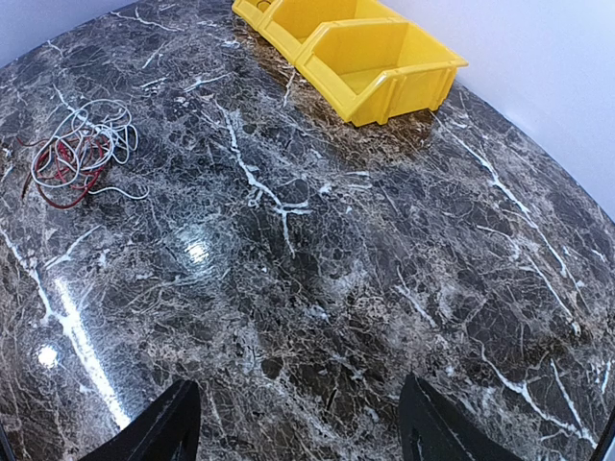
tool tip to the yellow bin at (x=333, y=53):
15.6 in.
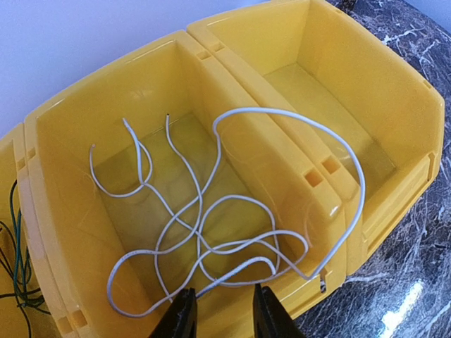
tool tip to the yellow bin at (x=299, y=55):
8.6 in.
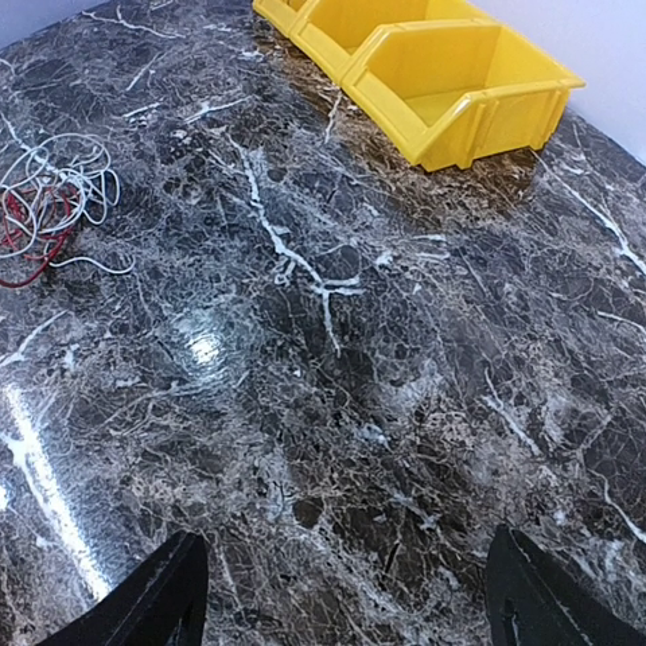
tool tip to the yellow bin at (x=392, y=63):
15.5 in.
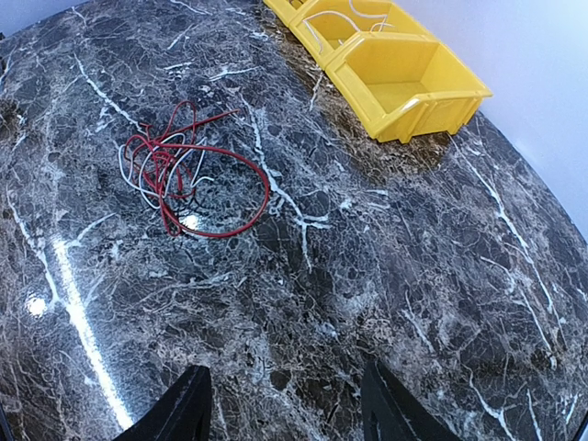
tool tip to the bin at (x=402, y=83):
17.2 in.
